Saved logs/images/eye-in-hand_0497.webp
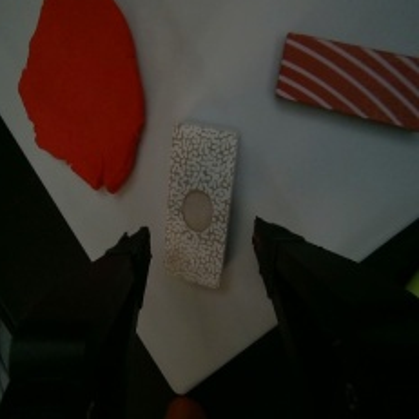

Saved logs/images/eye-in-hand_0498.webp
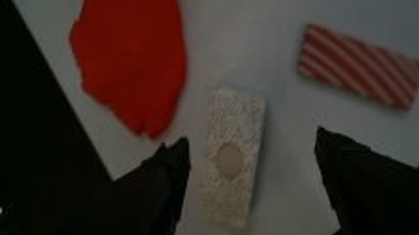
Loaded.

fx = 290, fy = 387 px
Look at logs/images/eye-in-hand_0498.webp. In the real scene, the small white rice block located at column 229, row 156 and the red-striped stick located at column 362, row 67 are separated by 10cm, point to point.
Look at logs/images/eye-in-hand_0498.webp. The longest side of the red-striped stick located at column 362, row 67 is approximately 8cm.
